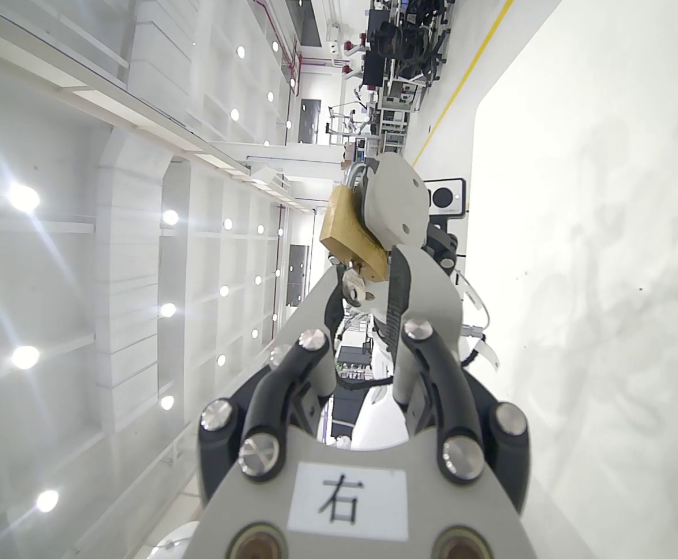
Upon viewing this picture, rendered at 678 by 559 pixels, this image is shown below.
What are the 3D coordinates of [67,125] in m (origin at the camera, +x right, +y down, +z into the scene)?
(-3.197, -1.788, 3.026)

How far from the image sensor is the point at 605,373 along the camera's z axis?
243mm

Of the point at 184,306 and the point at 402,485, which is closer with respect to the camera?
the point at 402,485

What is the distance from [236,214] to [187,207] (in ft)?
4.557

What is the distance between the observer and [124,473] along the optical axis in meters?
3.935

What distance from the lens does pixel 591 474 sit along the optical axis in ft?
0.807

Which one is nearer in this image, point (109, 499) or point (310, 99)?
point (109, 499)

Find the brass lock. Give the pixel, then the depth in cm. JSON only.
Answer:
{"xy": [350, 237], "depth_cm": 15.3}

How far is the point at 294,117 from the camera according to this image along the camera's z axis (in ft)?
22.278

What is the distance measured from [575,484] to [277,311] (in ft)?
25.084

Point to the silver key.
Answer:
(356, 293)

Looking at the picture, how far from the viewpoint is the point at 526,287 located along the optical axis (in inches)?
14.87

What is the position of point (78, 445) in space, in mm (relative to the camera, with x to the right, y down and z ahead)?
(-3223, 2060, 3349)

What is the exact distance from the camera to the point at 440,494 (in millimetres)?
64

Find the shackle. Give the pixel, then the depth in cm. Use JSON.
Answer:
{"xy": [355, 173], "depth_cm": 16.4}

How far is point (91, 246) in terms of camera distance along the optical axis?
3.358 metres

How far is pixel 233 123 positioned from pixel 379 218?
6641mm

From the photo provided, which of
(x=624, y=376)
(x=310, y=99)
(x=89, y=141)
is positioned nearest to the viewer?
(x=624, y=376)

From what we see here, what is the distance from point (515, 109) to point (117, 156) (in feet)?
14.201

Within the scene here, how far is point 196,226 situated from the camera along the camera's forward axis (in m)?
4.902
